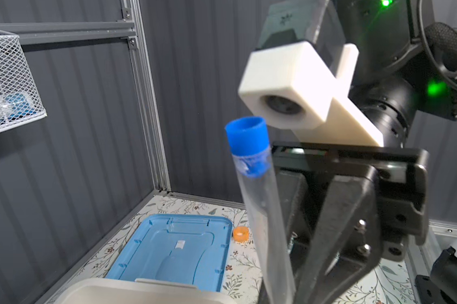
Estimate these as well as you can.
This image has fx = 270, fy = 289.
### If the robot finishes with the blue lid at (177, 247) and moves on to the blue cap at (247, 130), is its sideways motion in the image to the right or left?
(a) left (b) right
b

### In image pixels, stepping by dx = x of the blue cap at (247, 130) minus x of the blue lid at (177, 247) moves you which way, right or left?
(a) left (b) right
b

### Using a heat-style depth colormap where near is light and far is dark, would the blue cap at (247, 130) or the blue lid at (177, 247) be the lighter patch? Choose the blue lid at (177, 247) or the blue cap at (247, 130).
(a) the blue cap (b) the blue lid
a

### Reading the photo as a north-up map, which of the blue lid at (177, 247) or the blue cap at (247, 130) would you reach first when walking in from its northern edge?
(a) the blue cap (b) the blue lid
a

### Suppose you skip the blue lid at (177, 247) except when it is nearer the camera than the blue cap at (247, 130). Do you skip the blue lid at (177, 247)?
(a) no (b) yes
b

